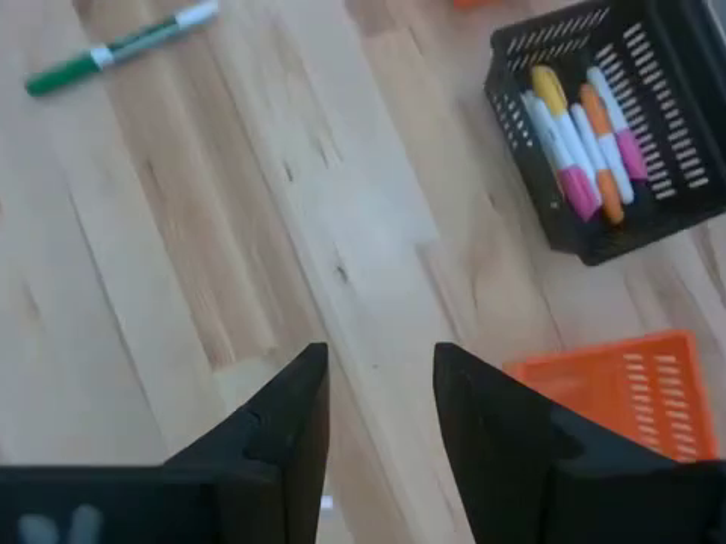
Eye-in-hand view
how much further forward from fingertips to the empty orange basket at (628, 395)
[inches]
7.3

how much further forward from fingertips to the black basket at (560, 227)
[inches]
8.1

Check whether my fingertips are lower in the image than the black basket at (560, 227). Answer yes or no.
Yes

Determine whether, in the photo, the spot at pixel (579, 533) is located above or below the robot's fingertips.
Below

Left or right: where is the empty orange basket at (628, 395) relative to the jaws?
right

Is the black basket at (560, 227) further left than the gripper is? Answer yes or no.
No

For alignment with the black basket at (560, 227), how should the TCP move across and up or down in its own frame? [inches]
right: 5.2; down: 1.0

